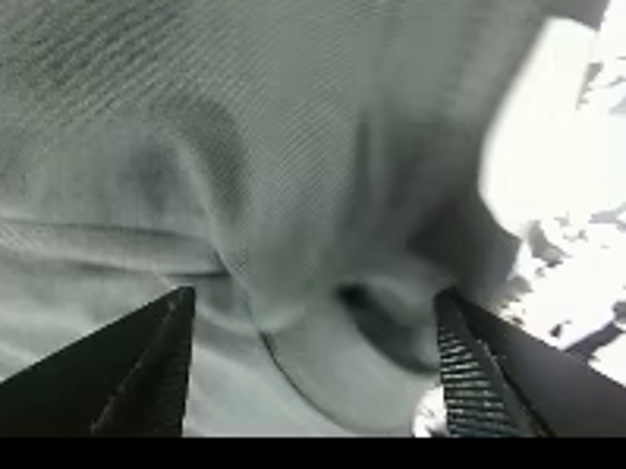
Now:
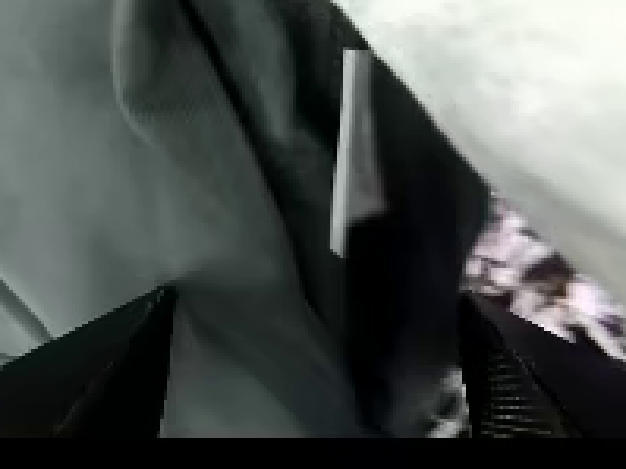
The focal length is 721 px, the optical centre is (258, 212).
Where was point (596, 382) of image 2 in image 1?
on the gripper
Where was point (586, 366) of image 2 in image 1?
on the gripper
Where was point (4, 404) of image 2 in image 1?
on the gripper
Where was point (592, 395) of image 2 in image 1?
on the gripper
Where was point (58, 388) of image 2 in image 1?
on the gripper
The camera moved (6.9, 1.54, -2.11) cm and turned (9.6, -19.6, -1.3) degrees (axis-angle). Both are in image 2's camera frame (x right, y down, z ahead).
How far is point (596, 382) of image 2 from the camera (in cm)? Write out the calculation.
Match in image 1: it moves with the camera, so can't triangulate
Depth by eye ≈ 12.2 cm
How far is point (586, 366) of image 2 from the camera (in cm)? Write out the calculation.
Match in image 1: it moves with the camera, so can't triangulate
Depth by eye ≈ 12.8 cm
